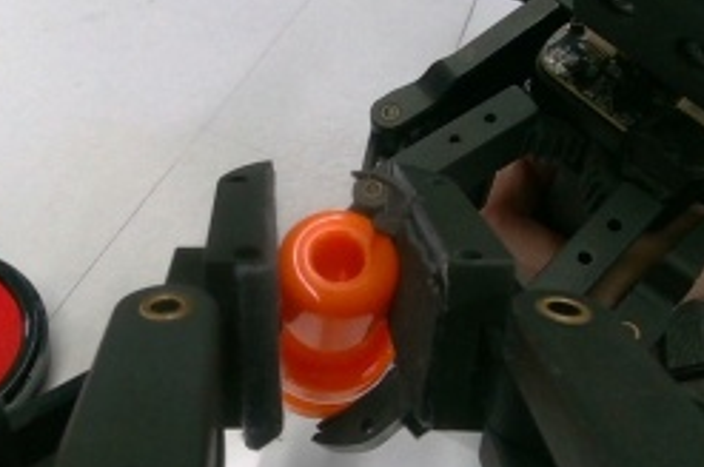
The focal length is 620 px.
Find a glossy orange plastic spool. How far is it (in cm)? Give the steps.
Position in the image: (334, 254)
Endpoints: (339, 212), (339, 408)
Apparent span = 408 - 212 = 196 px
Actual span ≈ 3.4 cm
Depth = focal length · actual span / apparent span = 620 · 3.4 / 196 = 10.8 cm
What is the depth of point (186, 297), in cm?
7.7
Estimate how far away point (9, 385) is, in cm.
16.8
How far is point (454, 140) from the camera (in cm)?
15.3
